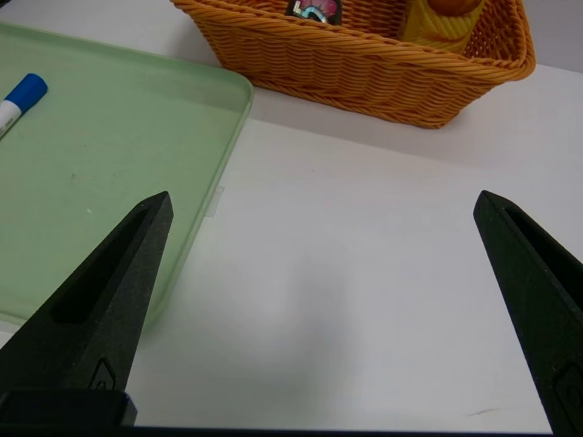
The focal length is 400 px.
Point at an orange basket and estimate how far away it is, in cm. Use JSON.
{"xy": [342, 65], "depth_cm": 32.3}
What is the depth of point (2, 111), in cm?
30.6
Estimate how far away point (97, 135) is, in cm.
32.2
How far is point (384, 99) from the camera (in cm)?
35.1
